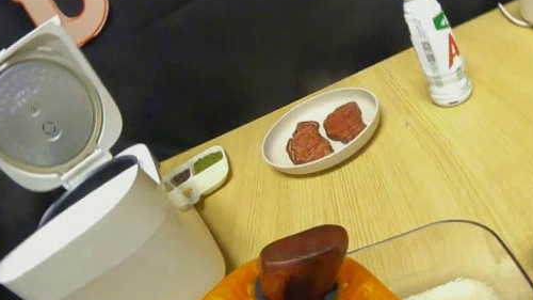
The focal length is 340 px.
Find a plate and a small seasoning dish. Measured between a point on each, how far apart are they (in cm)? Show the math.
Plate: at (325, 101), depth ≈ 58.4 cm
Small seasoning dish: at (197, 176), depth ≈ 57.9 cm
Offset in the image plane ≈ 27.2 cm
Depth offset = 58.4 - 57.9 = 0.5 cm
Total distance = √(offset in the image plane² + depth offset²) = √(27.2² + 0.5²) = 27.2 cm
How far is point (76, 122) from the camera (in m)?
0.451
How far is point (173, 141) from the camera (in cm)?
87.8
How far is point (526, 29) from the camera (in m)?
0.476
